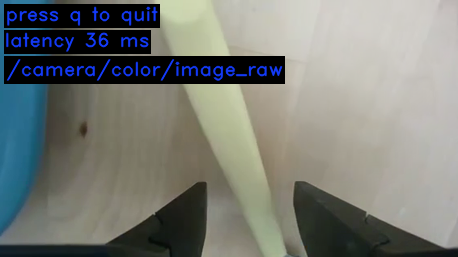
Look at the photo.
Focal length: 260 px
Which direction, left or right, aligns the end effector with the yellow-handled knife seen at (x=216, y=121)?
Left.
